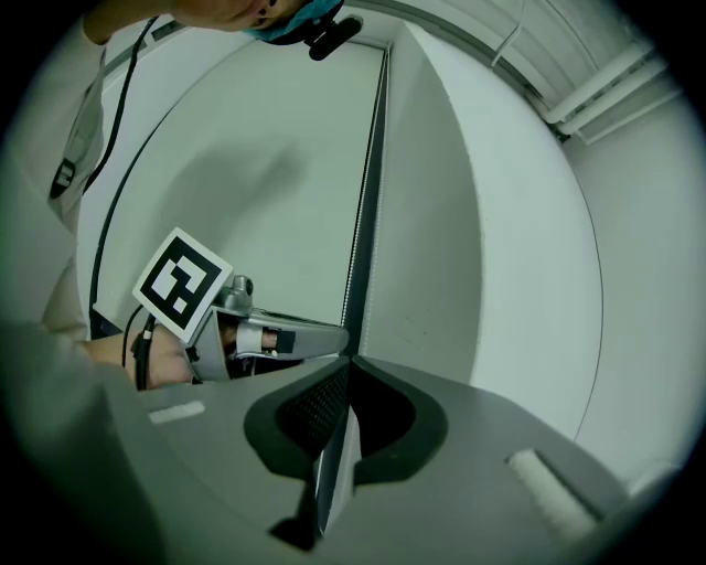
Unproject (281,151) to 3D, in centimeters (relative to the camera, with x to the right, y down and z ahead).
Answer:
(-15.2, -26.9, 28.4)

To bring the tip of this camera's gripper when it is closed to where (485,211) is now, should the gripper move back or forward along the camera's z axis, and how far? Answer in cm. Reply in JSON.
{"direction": "back", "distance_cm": 2.4}

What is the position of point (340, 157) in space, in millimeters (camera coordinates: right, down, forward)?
(-30, -265, 313)

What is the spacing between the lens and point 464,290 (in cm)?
9.1

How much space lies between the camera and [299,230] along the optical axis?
274 millimetres

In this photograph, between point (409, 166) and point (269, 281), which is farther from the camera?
point (269, 281)

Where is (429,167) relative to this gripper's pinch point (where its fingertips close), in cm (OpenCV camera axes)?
(8.7, -17.3, 4.2)

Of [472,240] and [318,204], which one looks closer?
[472,240]

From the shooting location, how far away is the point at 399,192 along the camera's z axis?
0.22m

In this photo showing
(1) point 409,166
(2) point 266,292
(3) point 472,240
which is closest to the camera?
(3) point 472,240

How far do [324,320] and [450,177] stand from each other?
25.1cm

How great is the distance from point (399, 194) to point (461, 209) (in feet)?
0.47

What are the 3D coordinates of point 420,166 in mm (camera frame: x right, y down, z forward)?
(79, -136, 169)

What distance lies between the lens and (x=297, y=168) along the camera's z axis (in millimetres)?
287

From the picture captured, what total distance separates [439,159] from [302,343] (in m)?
0.21

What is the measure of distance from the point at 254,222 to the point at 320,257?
0.440 ft

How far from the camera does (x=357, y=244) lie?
0.30 meters

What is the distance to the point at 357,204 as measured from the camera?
30.7 cm

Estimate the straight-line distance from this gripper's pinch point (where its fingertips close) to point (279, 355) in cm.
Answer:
5.8

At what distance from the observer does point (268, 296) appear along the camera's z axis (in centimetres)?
25.0

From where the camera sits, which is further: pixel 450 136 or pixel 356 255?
pixel 356 255

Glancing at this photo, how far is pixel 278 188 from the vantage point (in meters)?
0.27

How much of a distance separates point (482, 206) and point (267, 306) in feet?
0.94

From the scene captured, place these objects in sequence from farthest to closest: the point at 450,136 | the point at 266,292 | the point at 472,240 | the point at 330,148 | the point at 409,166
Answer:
the point at 330,148, the point at 266,292, the point at 409,166, the point at 450,136, the point at 472,240

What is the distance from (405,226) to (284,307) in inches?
8.42

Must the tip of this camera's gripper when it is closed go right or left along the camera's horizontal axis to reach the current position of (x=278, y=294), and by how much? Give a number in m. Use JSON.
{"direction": "left", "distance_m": 0.115}

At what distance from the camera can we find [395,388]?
68mm
